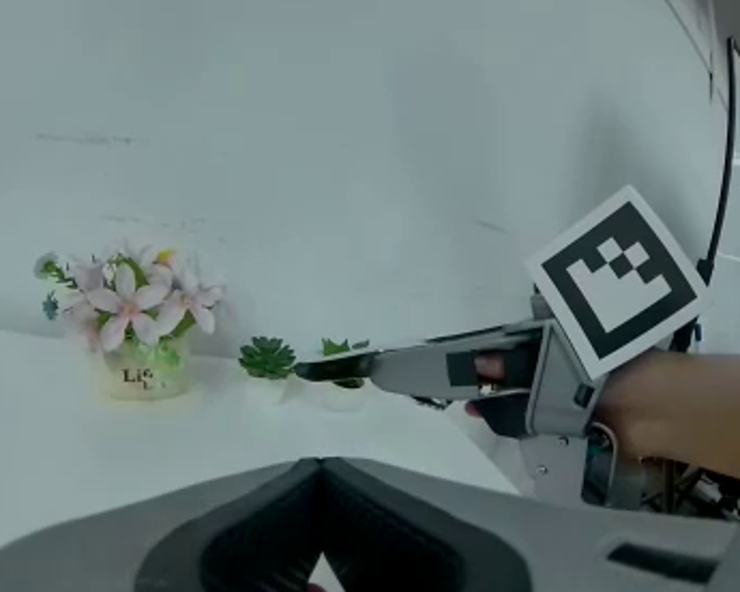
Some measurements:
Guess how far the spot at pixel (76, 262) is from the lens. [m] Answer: 0.259
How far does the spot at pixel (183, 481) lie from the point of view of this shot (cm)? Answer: 24.4
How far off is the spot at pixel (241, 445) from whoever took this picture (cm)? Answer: 31.6
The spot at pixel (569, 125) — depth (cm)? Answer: 68.4
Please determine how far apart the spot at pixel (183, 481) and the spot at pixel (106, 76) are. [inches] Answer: 21.7
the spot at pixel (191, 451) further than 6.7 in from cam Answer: yes
